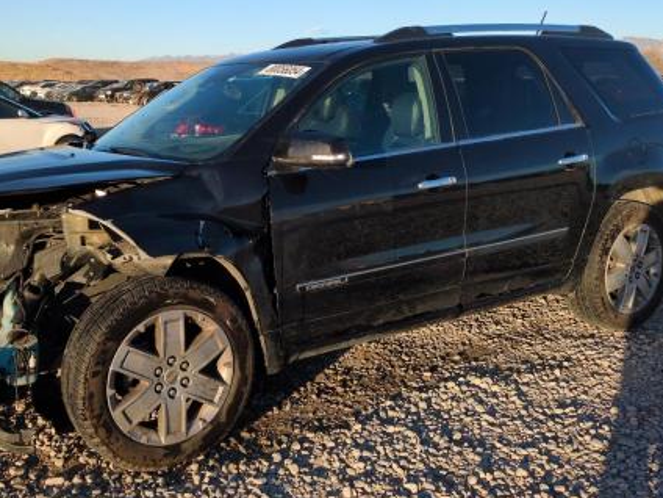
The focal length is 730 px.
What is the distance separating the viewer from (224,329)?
329 cm

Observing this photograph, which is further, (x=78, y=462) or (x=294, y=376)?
(x=294, y=376)

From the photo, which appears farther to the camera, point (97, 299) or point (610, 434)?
point (610, 434)

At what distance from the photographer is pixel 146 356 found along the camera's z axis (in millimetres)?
3138

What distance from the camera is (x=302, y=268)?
3.48 m

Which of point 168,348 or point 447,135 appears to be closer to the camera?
point 168,348

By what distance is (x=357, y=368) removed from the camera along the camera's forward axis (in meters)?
4.39

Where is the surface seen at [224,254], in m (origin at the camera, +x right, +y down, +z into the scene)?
(-0.48, 0.02, 3.25)

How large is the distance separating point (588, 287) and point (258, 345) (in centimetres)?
240

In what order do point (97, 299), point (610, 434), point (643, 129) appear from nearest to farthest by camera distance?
point (97, 299), point (610, 434), point (643, 129)

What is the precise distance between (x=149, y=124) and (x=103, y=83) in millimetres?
57637

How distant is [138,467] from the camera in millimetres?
3191

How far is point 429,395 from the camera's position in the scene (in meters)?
4.06

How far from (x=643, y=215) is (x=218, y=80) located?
2.90 meters

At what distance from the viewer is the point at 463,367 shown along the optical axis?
14.6ft

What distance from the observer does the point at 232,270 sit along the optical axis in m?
3.29

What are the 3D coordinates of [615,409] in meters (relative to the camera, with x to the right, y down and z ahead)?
(1.47, 0.83, 3.95)

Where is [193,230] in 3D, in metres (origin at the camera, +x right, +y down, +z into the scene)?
(-0.61, -0.08, 3.19)

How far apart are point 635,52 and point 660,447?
2947mm

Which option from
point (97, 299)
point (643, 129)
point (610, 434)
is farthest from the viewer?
point (643, 129)

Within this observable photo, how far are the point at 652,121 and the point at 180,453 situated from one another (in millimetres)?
3766

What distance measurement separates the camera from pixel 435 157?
3.93m

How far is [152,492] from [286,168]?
1569 mm
